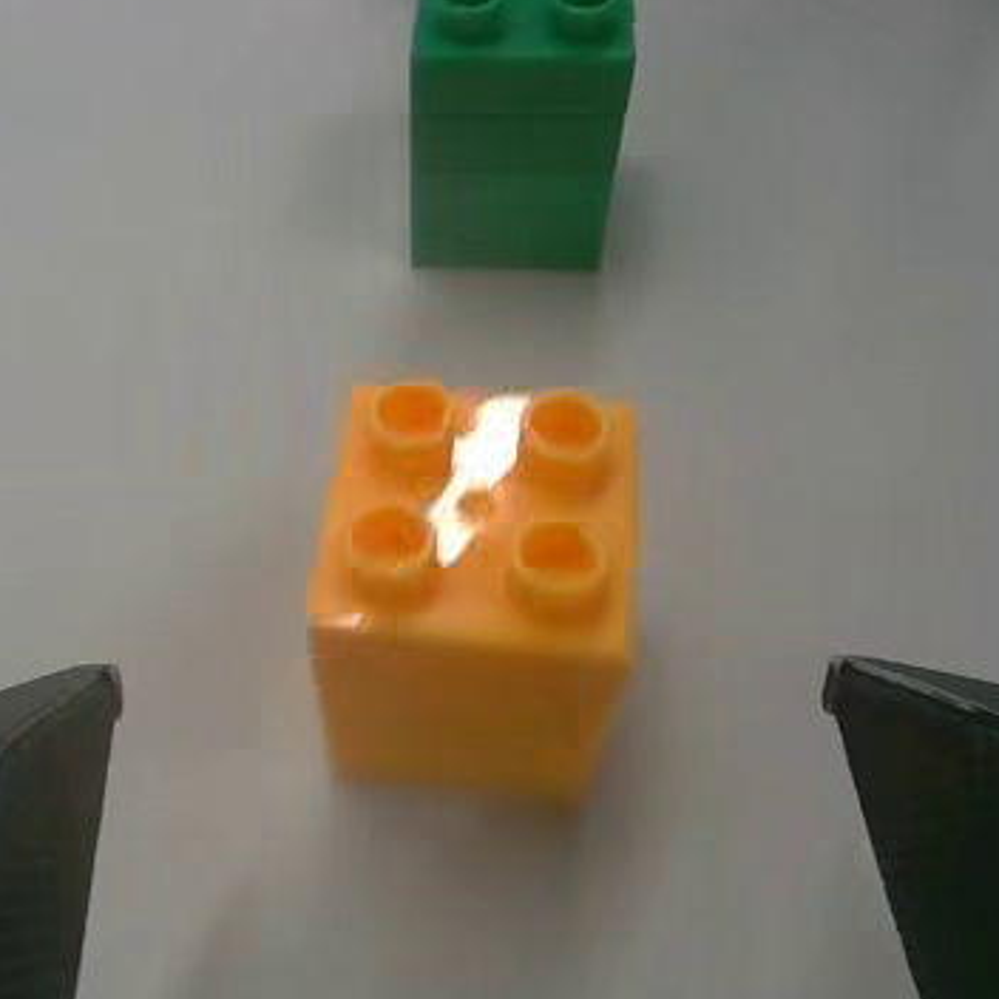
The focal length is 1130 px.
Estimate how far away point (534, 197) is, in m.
0.168
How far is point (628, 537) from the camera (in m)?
0.108
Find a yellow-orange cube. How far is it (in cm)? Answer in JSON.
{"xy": [475, 563], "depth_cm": 10.7}
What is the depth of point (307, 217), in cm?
18.7
